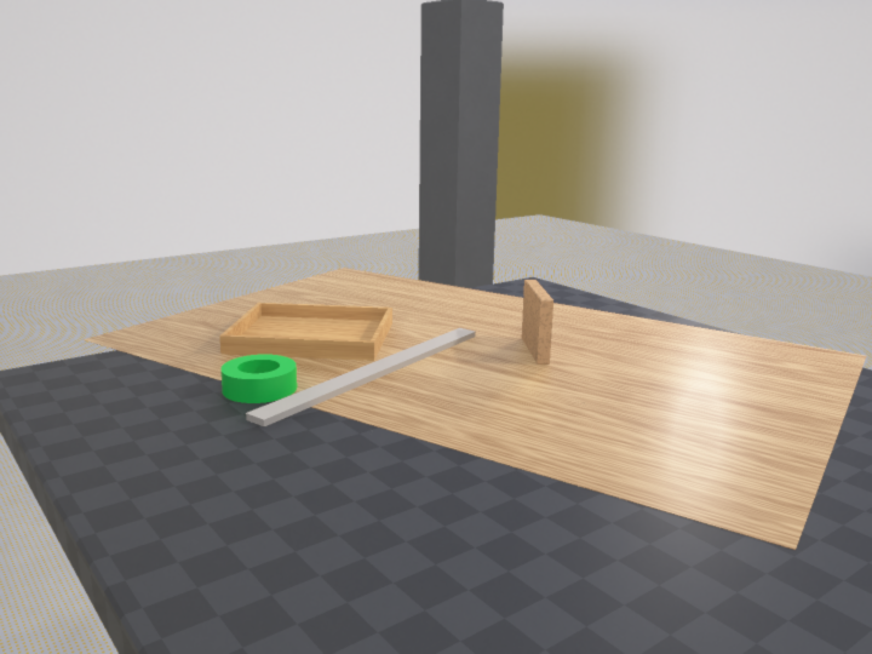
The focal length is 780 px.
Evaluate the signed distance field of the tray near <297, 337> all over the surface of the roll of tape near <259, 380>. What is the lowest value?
About 0.049 m
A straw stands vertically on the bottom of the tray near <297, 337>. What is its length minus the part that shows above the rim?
About 0.013 m
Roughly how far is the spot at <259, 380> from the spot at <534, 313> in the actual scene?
About 0.246 m
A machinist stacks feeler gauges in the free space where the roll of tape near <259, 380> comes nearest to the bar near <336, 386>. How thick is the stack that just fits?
About 0.009 m
